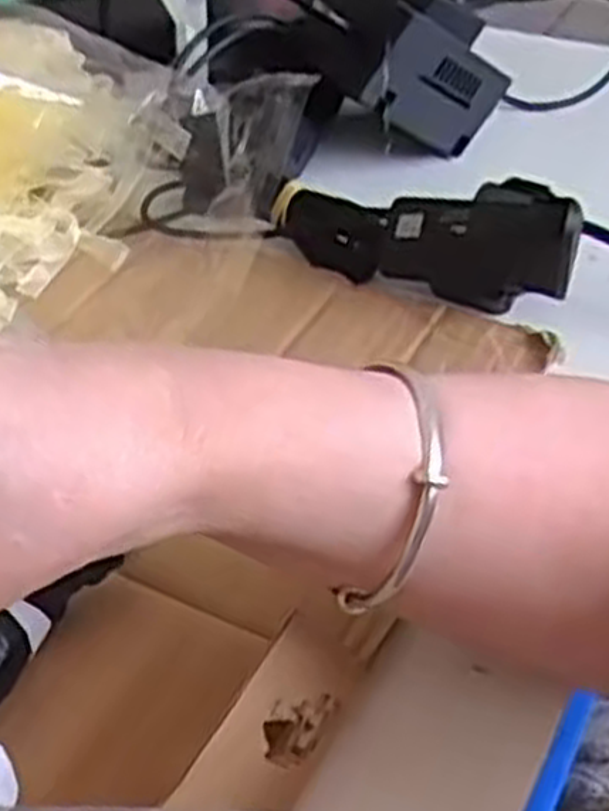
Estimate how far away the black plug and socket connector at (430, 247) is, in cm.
44.0
